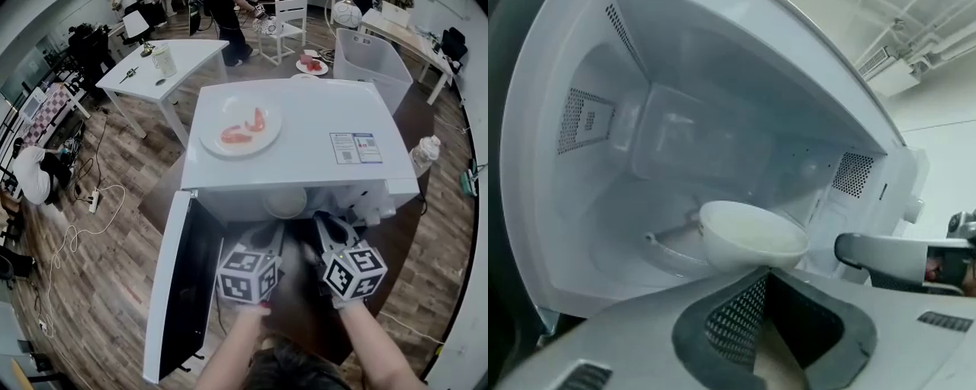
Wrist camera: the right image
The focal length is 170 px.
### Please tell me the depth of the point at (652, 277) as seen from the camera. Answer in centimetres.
approx. 14.0 centimetres

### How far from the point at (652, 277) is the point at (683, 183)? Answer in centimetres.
approx. 23.2 centimetres

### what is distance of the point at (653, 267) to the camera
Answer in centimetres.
approx. 14.8 centimetres

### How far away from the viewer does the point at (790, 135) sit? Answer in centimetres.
approx. 31.1 centimetres

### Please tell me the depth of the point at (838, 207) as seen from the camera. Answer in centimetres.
approx. 19.8 centimetres

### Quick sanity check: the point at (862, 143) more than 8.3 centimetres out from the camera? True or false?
true

